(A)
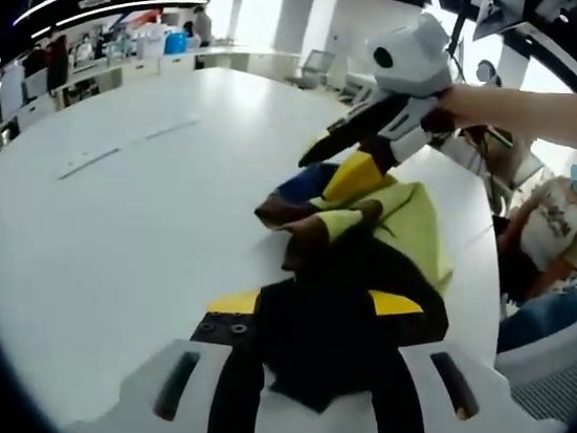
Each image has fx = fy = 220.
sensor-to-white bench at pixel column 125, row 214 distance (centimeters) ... 19.3
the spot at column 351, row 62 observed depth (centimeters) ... 197.9
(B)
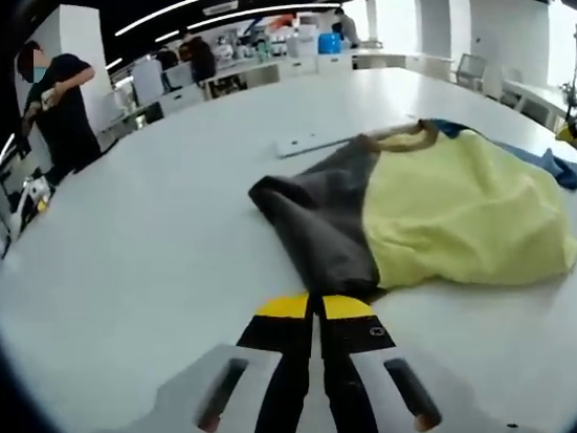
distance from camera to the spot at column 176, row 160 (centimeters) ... 37.2
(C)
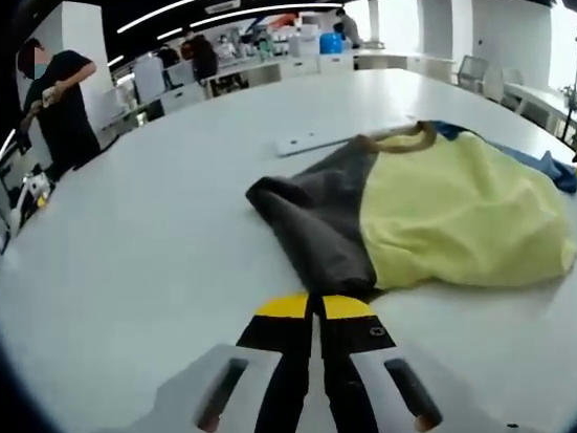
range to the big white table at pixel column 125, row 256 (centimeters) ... 21.1
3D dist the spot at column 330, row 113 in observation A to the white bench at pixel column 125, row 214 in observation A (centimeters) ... 51.6
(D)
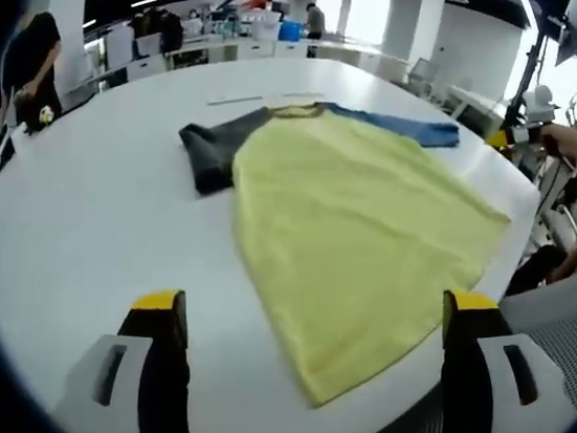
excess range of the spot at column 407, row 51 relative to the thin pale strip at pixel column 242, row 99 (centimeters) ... 213.2
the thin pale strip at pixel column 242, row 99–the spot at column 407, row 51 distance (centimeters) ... 392.2
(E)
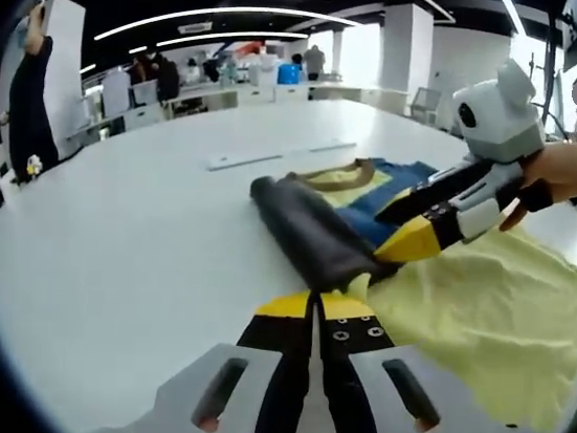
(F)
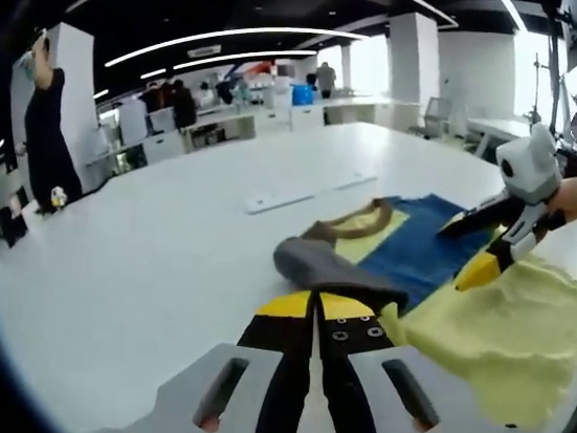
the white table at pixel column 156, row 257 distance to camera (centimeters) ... 31.7
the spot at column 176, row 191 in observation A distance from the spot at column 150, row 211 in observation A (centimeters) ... 4.2
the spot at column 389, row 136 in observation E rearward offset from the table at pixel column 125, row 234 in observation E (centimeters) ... 28.0
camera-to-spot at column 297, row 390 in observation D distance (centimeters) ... 12.3
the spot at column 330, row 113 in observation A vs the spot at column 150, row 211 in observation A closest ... spot at column 150, row 211 in observation A
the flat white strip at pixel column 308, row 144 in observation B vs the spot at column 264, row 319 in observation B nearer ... spot at column 264, row 319 in observation B
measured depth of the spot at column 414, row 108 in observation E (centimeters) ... 253.2
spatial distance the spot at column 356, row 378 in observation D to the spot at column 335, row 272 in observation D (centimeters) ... 9.5
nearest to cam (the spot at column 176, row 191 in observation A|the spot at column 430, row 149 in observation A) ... spot at column 176, row 191 in observation A
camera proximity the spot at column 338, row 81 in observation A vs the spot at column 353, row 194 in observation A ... spot at column 353, row 194 in observation A
